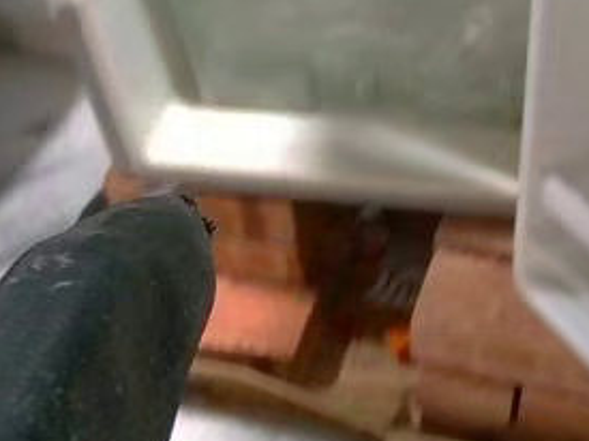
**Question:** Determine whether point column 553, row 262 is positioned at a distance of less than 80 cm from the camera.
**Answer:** Yes.

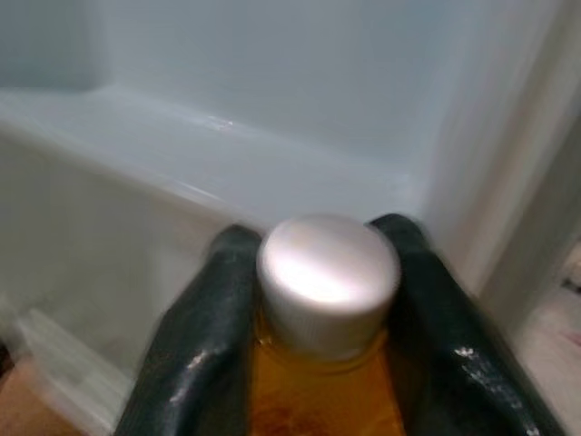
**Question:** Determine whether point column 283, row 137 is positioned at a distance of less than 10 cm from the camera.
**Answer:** No.

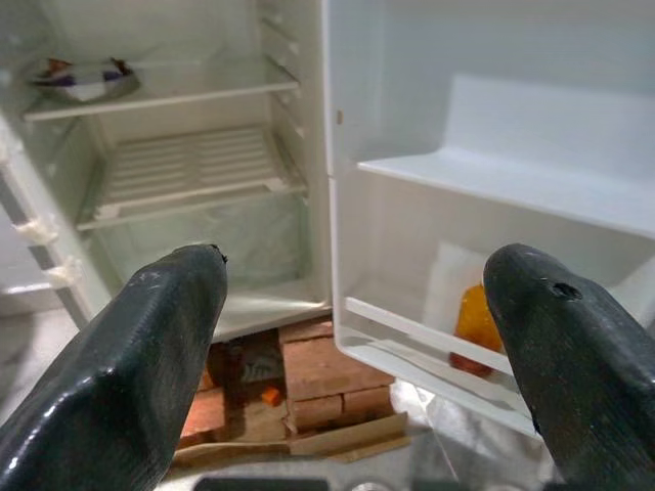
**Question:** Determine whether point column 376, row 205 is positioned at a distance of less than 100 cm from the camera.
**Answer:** Yes.

